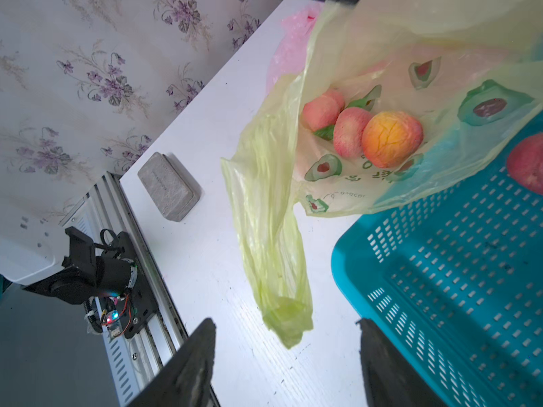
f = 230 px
Query: In a straight line, how far is the pinker fruit at x=351, y=135 from the fingertips, in millimetres? Number only.
Result: 250
Query: Looking at this photo, what's the depth of the blue basket at x=484, y=282, in millimetres? Number only.
Result: 253
Query: Which way, and how far, should the hand shift sideways to be centered on the blue basket at x=484, y=282, in millimetres? Number only. Use signs: + is right.
Result: 222
